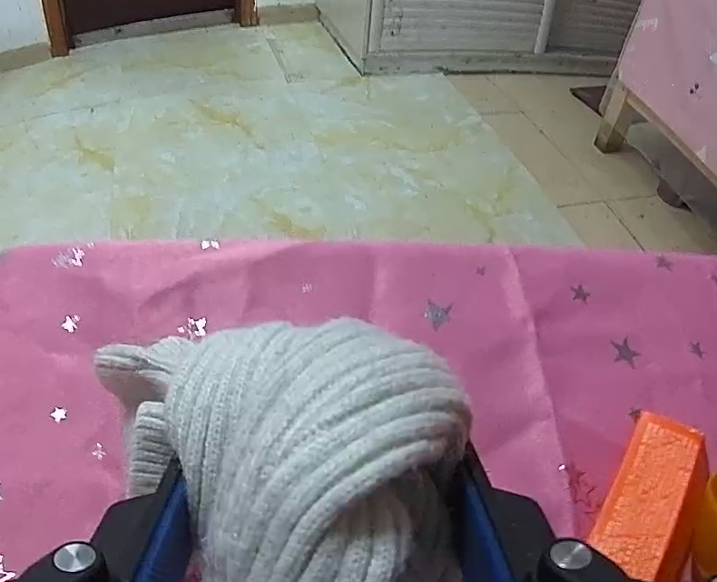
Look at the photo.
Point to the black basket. I don't see a black basket.
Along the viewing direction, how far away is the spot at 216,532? The spot at 216,532 sits about 3.5 inches away.
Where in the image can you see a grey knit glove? 319,512
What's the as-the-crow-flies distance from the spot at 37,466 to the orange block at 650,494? I'd say 7.3 inches.
